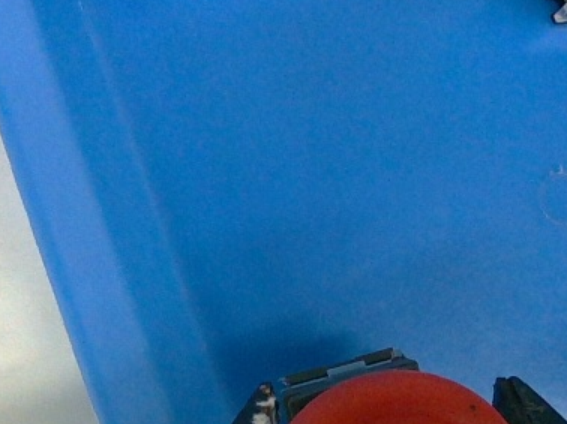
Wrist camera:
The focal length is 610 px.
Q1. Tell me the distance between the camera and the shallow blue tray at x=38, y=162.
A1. 12.9 cm

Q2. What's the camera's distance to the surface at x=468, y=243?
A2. 16.6 cm

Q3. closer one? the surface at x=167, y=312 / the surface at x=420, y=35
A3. The surface at x=167, y=312

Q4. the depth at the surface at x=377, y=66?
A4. 17.7 cm

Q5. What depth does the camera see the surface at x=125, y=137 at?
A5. 16.0 cm

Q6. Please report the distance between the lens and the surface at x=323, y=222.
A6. 16.2 cm

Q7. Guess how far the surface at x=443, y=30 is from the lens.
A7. 18.3 cm

